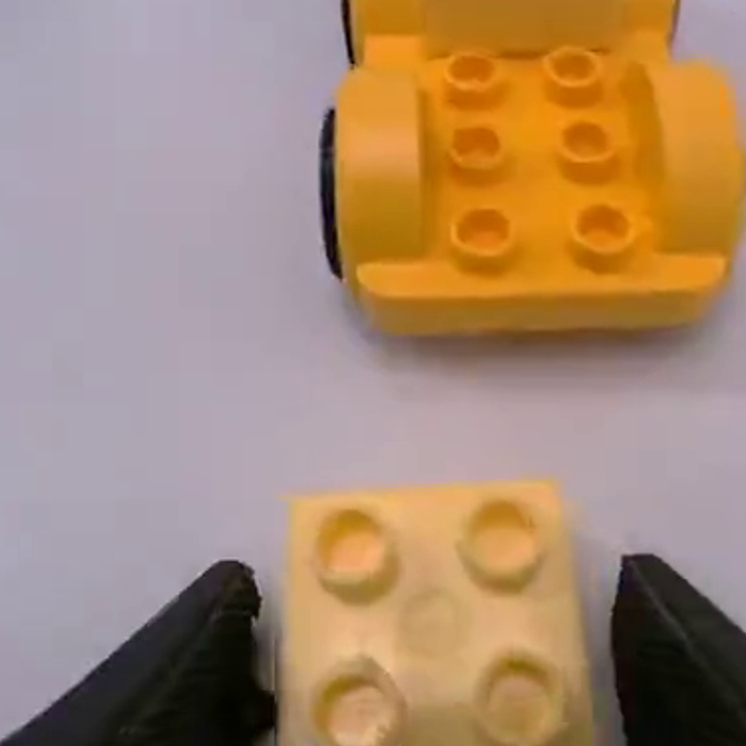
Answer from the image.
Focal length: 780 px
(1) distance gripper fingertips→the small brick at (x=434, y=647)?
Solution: 0.013 metres
